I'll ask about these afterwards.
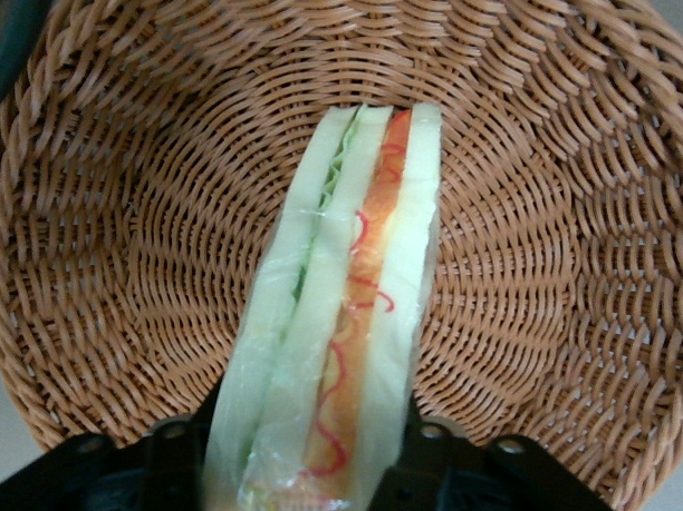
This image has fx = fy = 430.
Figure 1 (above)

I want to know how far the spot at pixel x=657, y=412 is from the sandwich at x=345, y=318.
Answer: 13.9 centimetres
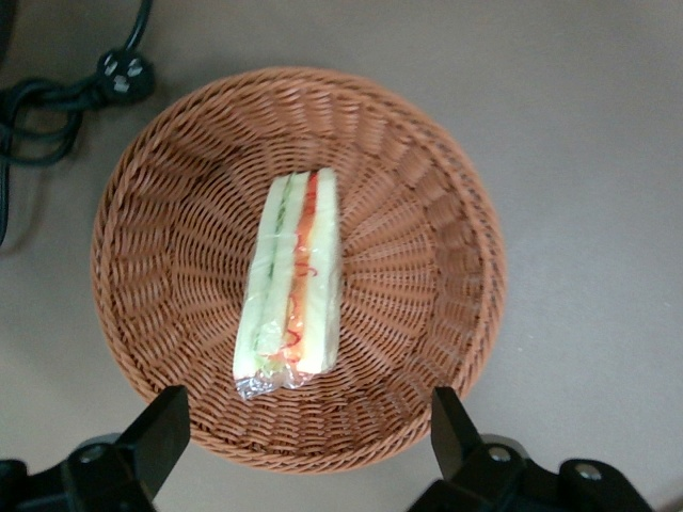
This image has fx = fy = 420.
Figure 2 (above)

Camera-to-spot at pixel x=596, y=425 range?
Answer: 35.6 centimetres
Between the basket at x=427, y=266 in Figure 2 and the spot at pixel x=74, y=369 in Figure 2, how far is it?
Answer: 32.5 centimetres
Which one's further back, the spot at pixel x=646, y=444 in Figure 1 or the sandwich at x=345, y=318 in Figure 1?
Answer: The spot at pixel x=646, y=444 in Figure 1
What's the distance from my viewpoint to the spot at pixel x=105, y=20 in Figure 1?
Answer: 15.3 centimetres
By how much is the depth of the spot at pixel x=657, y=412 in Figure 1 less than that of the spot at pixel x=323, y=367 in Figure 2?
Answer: 8.3 centimetres
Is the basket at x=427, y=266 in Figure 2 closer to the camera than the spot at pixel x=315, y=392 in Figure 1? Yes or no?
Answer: No
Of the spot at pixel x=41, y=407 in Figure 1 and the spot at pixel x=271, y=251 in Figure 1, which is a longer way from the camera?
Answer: The spot at pixel x=41, y=407 in Figure 1
